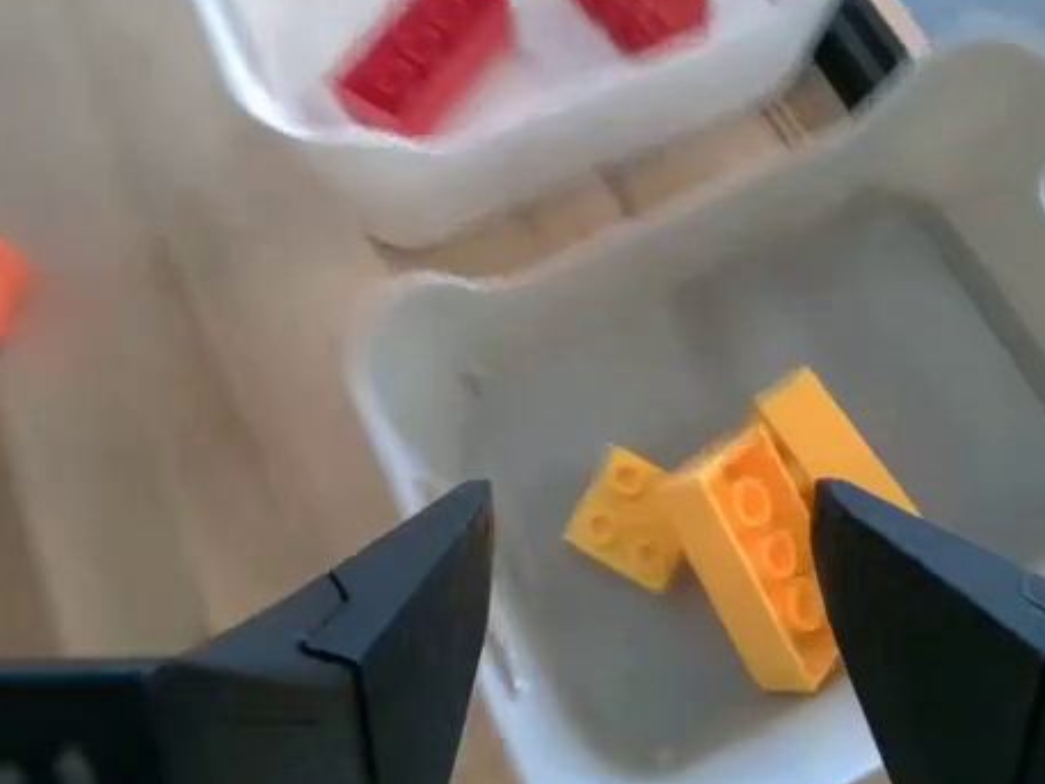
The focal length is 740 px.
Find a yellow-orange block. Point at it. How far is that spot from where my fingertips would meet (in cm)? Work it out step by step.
Where the fingertips would meet: pixel (662, 510), depth ≈ 10.9 cm
Yellow-orange block: pixel (730, 497), depth ≈ 19.8 cm
Ahead = object depth - fingertip depth = 19.8 - 10.9 = 8.9 cm
Right of the fingertips ≈ 2.7 cm
Down from the fingertips ≈ 1.2 cm
Straight-line distance = √(ahead² + right² + down²) = √(8.9² + 2.7² + 1.2²) = 9.4 cm
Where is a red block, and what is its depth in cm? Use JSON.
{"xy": [435, 42], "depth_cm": 25.7}
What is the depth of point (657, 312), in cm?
25.4
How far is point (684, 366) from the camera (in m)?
0.25
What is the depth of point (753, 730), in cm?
22.2
